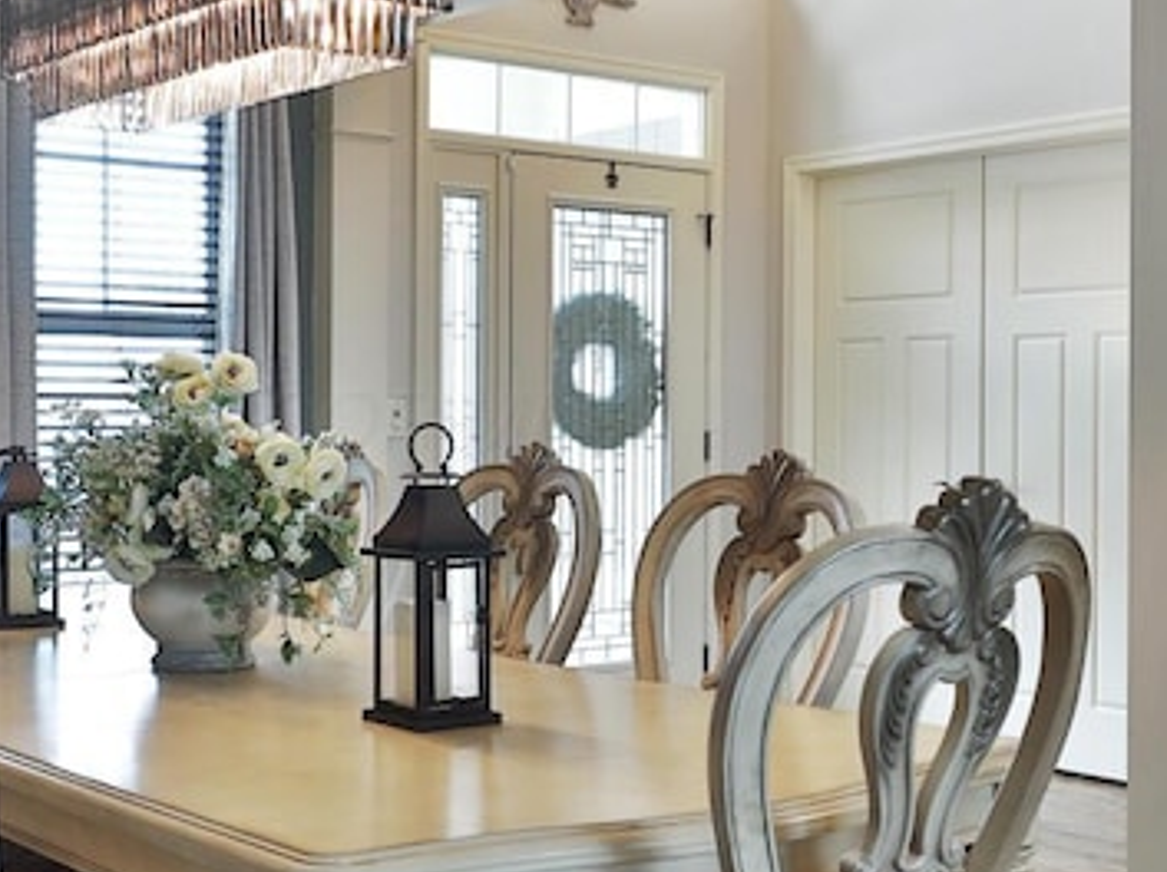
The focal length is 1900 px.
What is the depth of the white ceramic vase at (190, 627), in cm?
307.8
